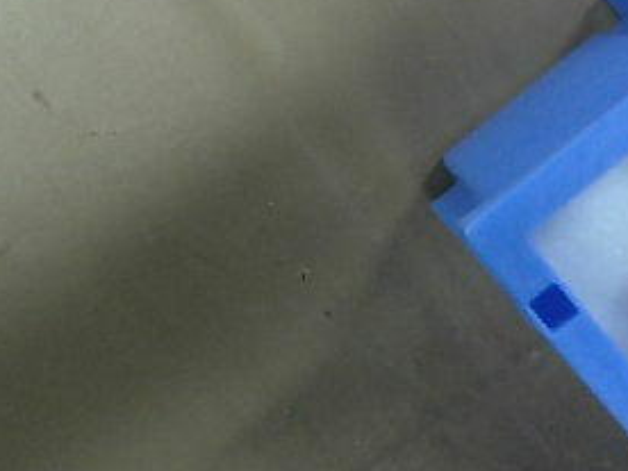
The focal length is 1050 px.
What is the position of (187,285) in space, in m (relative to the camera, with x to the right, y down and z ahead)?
(-0.040, 0.016, 0.335)

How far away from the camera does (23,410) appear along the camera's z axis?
340 millimetres

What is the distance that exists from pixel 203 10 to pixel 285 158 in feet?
0.172

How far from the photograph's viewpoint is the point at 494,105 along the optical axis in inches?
12.94

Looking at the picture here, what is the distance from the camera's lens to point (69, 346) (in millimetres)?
337

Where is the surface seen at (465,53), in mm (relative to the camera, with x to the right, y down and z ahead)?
(47, -57, 327)

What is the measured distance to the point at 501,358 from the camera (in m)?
0.343

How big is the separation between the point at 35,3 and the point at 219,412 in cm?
14.2

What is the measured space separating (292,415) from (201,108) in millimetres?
103

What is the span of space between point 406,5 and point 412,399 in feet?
0.412

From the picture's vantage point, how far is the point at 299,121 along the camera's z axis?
32.8 cm

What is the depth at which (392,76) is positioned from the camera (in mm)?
327

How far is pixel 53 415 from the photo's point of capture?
0.340 metres

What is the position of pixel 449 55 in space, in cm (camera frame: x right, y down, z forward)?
(4.2, -5.6, 32.7)

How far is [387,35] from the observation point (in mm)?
325

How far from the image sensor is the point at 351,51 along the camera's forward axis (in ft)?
1.068

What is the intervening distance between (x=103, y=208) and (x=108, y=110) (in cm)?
3.1
